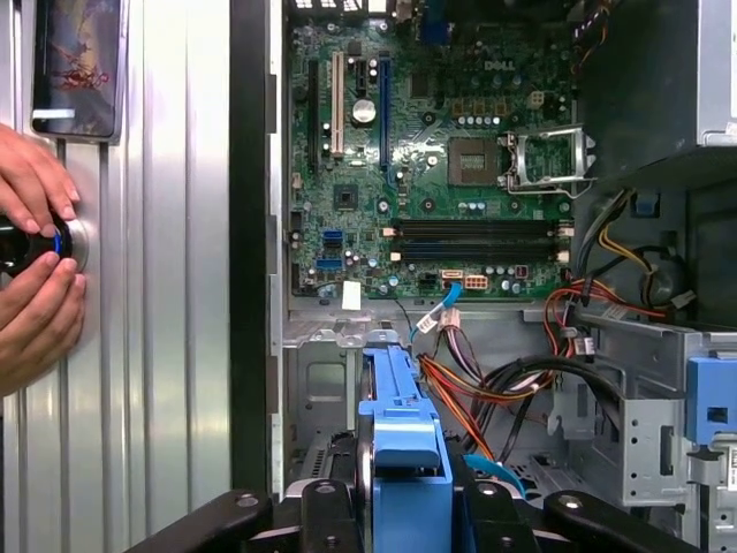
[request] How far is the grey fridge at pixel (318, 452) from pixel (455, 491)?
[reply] no grey fridge visible
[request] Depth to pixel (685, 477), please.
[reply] 25.4 cm
